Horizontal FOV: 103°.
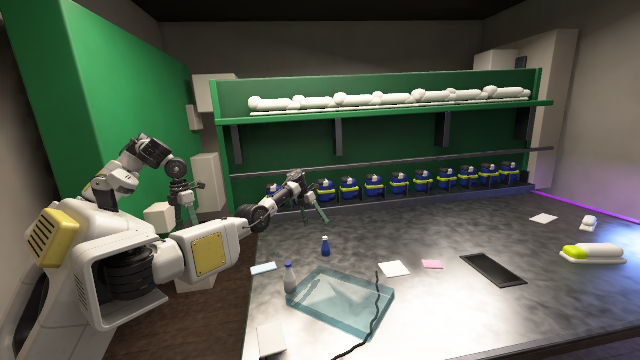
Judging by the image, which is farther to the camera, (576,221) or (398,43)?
(398,43)

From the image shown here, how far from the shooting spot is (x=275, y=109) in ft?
6.503

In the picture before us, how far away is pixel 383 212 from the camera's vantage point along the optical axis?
198.3cm

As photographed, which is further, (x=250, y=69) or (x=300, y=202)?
(x=250, y=69)

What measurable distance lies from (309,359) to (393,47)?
4244 millimetres

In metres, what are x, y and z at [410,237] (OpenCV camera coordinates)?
(0.556, 0.353, 1.577)

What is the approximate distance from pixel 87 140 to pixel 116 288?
120.4 centimetres

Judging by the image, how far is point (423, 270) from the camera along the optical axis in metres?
1.251

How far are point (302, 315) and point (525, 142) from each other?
2727 mm

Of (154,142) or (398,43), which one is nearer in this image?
(154,142)

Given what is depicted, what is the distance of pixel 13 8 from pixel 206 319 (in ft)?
7.201

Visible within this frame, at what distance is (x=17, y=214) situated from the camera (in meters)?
1.380

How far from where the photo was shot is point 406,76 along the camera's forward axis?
2.174 meters

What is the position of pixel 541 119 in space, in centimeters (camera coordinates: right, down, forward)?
(257.2, -70.3, 298.2)

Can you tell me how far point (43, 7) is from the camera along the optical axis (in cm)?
123.0

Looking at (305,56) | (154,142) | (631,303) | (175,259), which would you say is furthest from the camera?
(305,56)

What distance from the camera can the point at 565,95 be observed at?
2945 millimetres

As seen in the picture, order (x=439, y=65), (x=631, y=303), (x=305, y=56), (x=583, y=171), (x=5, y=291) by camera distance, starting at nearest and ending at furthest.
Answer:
(x=631, y=303), (x=5, y=291), (x=583, y=171), (x=305, y=56), (x=439, y=65)

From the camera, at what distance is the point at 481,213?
1863mm

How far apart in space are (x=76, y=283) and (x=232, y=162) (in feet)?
5.145

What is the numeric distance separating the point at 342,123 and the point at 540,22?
3.159 metres

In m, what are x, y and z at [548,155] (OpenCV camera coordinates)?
(2.763, -0.296, 3.105)

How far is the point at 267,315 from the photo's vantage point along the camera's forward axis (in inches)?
40.37
